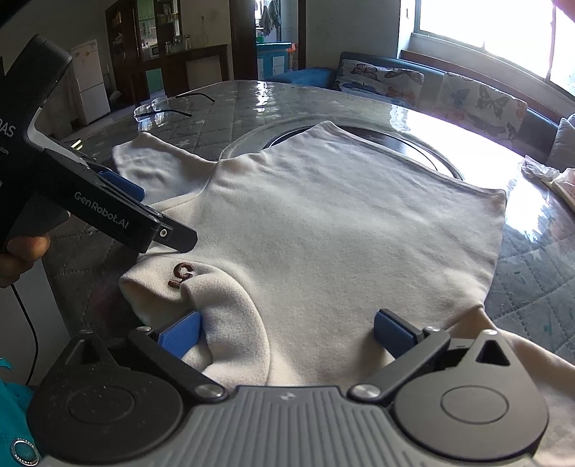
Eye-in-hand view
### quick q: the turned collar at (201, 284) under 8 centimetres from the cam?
No.

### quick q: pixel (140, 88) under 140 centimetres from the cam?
No.

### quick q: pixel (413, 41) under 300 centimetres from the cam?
Yes.

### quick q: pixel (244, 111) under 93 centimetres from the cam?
Yes.

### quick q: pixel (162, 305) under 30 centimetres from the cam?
Yes.

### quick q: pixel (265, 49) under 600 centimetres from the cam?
Yes.

